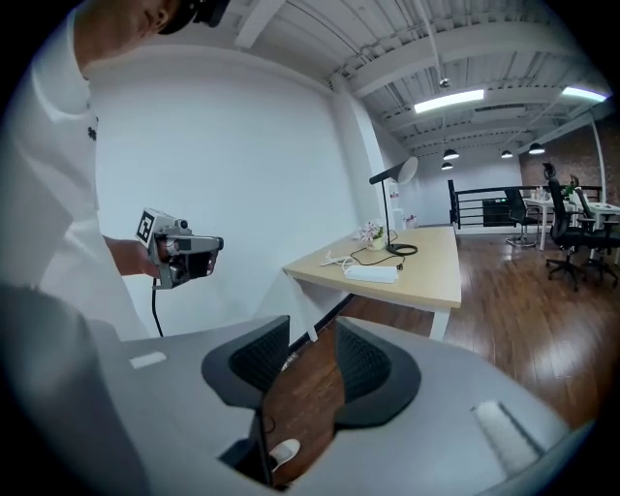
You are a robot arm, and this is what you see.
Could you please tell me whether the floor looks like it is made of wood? Yes, the floor has a brown, wood-like finish.
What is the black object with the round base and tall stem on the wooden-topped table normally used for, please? It looks like a desk lamp, which is normally used to light up a work area.
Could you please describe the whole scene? This is a wide, fisheye view of an indoor office-like space with white walls and bright ceiling lights. Two dark gripper fingers are in the foreground, and someone in a white top is holding a grey device on the left. Beyond them are a light wooden table with a few items on it and, farther back, some black office chairs near white tables.
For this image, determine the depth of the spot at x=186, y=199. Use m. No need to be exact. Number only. 0.64
